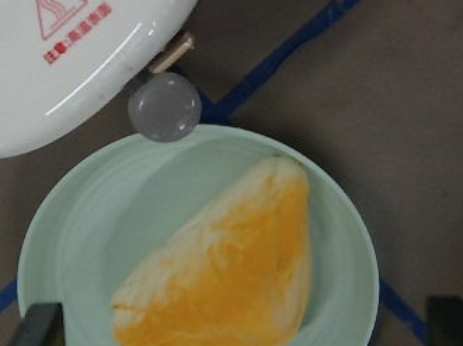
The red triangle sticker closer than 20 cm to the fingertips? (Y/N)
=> Y.
